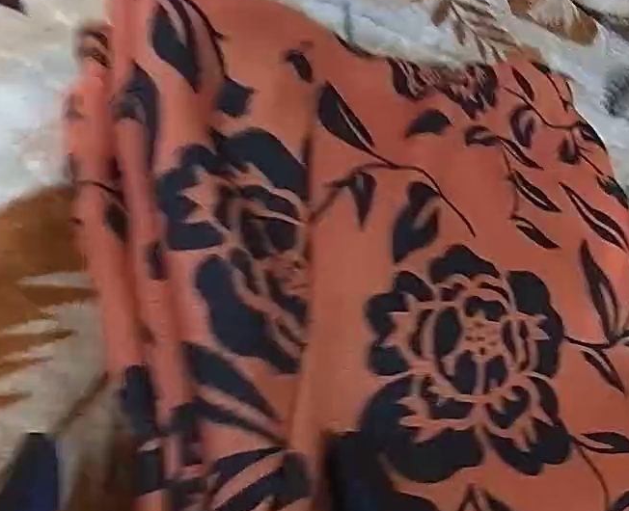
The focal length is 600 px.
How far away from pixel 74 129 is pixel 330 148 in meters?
0.075

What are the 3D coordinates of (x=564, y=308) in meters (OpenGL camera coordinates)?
(0.083, -0.016, -0.182)

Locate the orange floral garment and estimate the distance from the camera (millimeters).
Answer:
(386, 307), 140 millimeters

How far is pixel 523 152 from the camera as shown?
8.90 inches

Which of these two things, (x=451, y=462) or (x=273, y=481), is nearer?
(x=273, y=481)

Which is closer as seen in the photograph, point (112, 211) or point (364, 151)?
point (112, 211)

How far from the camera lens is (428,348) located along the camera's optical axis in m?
0.142

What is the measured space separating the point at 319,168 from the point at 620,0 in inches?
25.30

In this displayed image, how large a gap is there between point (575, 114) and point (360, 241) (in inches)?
7.55

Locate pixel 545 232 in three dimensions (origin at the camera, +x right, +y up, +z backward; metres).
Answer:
(0.082, 0.009, -0.198)

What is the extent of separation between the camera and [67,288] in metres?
0.150

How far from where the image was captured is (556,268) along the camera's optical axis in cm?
19.0

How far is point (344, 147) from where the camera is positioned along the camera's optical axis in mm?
163

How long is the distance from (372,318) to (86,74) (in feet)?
0.383

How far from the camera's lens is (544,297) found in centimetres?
17.8

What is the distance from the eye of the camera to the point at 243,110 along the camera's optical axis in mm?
148

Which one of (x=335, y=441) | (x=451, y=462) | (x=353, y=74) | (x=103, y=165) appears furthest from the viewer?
(x=353, y=74)

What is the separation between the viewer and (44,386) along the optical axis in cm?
13.4
